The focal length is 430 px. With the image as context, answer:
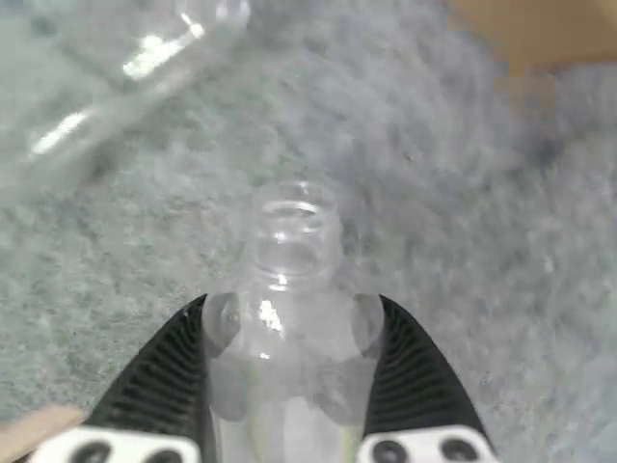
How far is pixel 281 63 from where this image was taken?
141 mm

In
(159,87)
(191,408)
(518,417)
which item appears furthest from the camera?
(518,417)

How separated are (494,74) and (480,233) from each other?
0.055 m

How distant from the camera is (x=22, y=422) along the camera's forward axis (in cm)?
16.2

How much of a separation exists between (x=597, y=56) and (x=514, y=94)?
0.039 meters

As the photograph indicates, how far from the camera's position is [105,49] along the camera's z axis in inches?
5.33

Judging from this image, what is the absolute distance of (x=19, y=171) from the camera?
141mm

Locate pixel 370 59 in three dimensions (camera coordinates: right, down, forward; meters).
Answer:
(0.018, -0.057, 0.144)

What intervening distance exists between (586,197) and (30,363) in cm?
21.0

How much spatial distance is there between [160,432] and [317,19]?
0.124 metres

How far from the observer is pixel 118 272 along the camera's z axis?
0.498 feet

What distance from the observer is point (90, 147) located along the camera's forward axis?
0.464 ft

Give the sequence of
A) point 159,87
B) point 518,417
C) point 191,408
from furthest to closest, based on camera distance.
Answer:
point 518,417 → point 159,87 → point 191,408

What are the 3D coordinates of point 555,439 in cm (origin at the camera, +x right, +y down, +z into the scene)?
(9.9, 8.6, 18.2)

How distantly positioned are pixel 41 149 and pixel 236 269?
0.073 m

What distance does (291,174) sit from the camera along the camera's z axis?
0.148 meters

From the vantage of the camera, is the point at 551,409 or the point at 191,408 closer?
the point at 191,408

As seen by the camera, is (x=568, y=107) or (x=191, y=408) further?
(x=568, y=107)

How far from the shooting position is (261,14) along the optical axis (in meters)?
0.137

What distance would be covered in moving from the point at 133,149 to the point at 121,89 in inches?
0.75

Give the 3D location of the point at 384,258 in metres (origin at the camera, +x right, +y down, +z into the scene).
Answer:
(0.024, 0.009, 0.157)

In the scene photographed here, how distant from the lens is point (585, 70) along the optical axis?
15.1 centimetres

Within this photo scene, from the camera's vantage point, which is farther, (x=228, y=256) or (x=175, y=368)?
(x=228, y=256)
